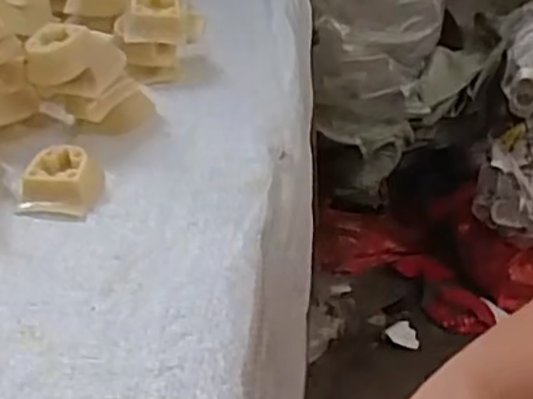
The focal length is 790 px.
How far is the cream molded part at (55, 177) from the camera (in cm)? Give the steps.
Endpoints: (21, 181), (104, 181)
True size ≈ 4.4 cm
Apparent size = 104 − 21 = 83 px
Distance = focal length × true size ÷ apparent size = 790 × 4.4 ÷ 83 = 41.9 cm
